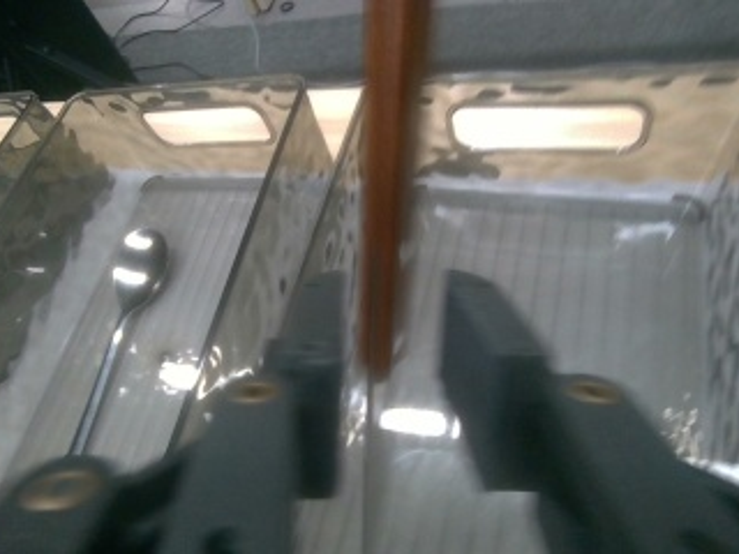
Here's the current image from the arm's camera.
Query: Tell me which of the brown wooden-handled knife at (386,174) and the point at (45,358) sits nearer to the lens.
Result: brown wooden-handled knife at (386,174)
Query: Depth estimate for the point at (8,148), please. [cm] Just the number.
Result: 28.7
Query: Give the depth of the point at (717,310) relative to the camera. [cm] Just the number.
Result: 20.7
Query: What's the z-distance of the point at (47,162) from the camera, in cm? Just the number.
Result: 28.2
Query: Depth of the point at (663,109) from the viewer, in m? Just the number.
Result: 0.210
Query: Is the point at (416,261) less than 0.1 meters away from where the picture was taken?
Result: no
